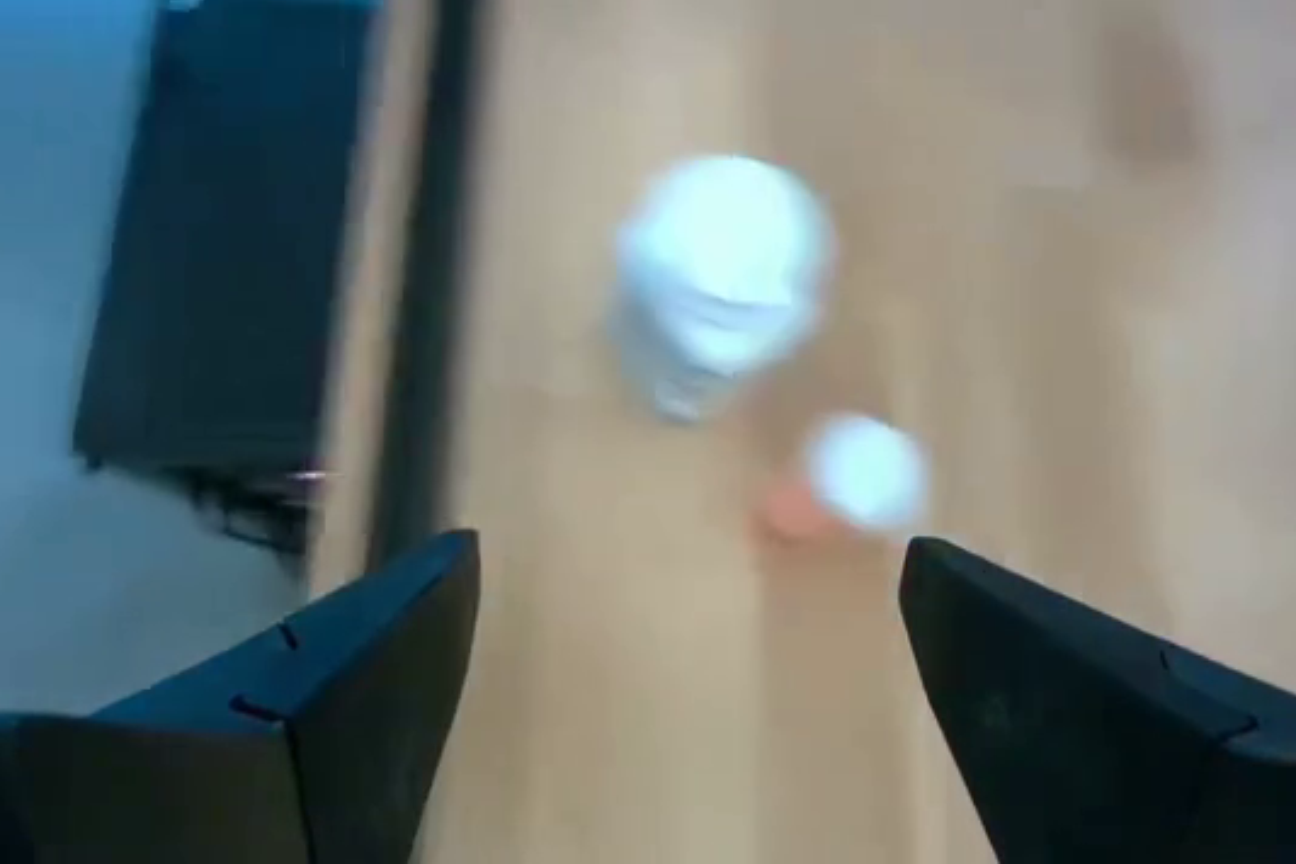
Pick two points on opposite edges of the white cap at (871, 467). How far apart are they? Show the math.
Real size ~ 2.7 cm
Opposite edges: (845, 521), (891, 428)
Apparent size = sqrt((891 - 845)**2 + (521 - 428)**2) = 104 px
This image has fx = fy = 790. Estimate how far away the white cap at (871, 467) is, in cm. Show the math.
Distance from the camera = focal length * real size / apparent size = 790 * 2.7 / 104 = 20.5 cm
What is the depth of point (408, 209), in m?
0.252
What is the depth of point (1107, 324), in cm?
28.6
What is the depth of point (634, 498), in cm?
25.0
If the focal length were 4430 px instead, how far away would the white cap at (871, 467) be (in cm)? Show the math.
Distance from the camera = focal length * real size / apparent size = 4430 * 2.7 / 104 = 115.0 cm
